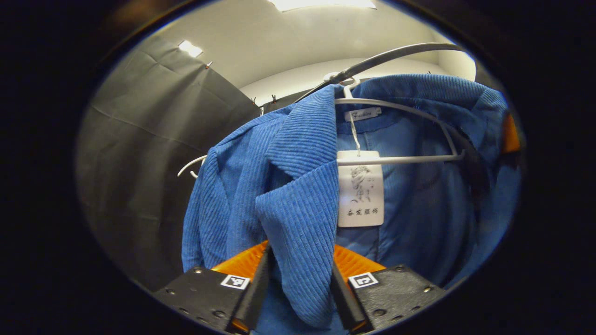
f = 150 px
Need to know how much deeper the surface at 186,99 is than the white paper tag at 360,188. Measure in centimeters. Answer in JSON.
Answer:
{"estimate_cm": 37}
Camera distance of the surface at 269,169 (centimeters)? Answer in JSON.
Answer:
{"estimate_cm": 13}
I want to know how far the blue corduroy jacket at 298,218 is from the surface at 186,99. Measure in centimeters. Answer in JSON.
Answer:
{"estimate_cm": 82}
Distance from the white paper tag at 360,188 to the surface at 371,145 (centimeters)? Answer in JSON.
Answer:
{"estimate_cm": 6}
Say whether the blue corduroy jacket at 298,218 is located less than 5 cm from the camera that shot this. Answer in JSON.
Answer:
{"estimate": false}
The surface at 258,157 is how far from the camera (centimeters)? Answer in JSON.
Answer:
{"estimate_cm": 14}
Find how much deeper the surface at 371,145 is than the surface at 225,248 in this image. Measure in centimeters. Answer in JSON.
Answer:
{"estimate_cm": 3}
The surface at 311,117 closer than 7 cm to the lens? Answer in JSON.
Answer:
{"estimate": false}
